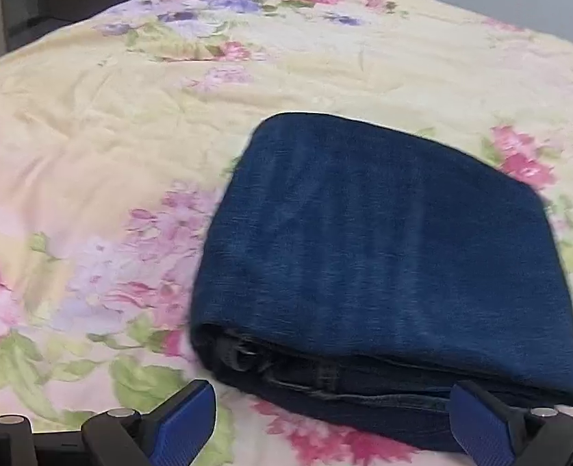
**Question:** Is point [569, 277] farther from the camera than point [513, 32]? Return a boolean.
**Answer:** false

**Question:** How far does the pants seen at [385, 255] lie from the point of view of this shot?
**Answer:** 32.0 centimetres

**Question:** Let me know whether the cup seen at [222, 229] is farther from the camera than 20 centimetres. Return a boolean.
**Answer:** can't see any cup

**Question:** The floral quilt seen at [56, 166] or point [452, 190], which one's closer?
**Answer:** point [452, 190]

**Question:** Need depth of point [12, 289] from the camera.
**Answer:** 32.4 centimetres

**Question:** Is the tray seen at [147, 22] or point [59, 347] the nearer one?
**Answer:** not in view

